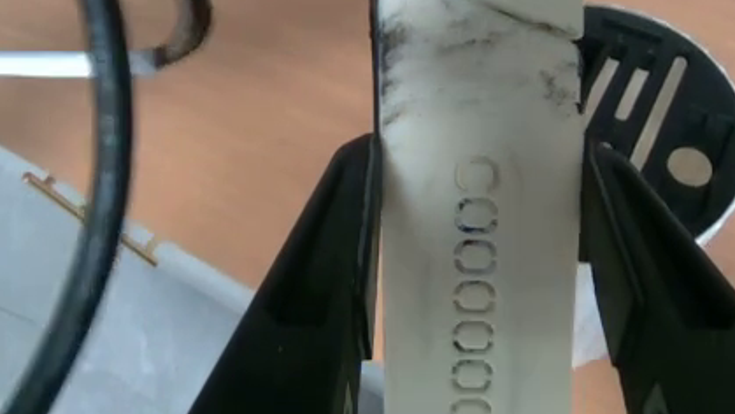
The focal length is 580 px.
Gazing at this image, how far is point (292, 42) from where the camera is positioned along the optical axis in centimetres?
59.8

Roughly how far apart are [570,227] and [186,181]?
0.456 meters

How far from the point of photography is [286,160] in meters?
0.524

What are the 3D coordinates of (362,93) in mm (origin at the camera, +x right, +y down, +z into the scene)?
(-4, -109, 548)

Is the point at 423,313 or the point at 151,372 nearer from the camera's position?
the point at 423,313

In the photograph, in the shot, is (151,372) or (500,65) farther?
(151,372)

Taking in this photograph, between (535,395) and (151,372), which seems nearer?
(535,395)

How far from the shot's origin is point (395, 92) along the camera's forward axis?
0.446ft

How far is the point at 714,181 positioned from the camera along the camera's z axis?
0.247 meters

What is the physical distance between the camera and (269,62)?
59.1 centimetres

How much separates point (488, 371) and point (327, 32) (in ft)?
1.702

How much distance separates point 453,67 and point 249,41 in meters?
0.516

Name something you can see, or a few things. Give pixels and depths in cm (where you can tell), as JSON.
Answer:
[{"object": "wide slotted blade", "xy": [478, 207]}, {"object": "holder", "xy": [670, 118], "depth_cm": 26.0}]

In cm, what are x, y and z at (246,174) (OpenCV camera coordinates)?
(-10.6, -3.0, 52.5)

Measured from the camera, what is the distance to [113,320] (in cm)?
140.4

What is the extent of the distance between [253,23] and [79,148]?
0.691 ft

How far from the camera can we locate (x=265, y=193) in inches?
20.12

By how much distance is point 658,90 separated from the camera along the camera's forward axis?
0.267m
